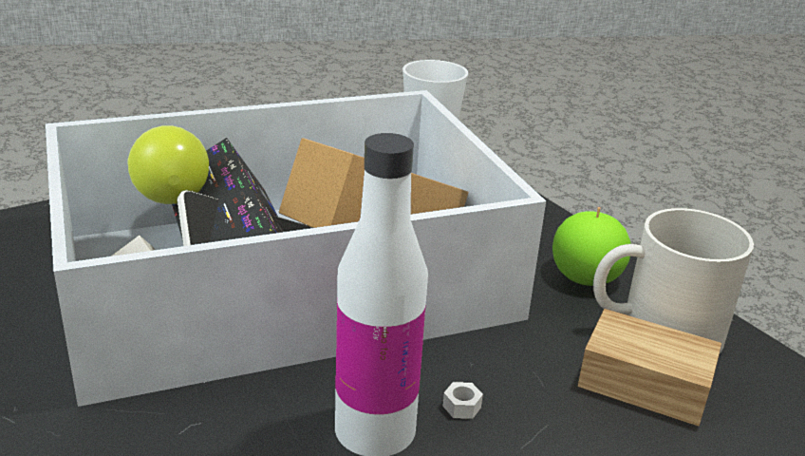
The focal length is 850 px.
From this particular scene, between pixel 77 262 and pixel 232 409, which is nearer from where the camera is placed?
pixel 77 262

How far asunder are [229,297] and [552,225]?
1.333ft

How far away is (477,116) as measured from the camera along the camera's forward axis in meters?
3.27

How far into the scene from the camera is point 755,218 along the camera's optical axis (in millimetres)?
2661

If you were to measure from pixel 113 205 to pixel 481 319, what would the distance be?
38.0 cm

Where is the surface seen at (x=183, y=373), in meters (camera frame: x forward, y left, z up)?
(0.659, 0.169, -0.112)

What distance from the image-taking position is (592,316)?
2.540 ft

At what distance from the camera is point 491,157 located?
2.543 ft

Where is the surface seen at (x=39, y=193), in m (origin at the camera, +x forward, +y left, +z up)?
(2.564, 1.089, 0.104)

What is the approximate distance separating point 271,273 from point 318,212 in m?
0.09

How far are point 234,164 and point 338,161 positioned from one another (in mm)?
124

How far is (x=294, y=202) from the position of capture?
0.74m

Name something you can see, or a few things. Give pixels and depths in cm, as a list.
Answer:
- nut (459, 406): 64.3 cm
- mug (683, 277): 68.6 cm

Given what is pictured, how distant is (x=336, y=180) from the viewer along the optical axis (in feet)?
2.32

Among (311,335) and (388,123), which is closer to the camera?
(311,335)

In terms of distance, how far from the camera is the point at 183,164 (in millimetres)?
734

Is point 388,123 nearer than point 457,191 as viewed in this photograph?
No

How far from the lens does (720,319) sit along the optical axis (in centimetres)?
70.7
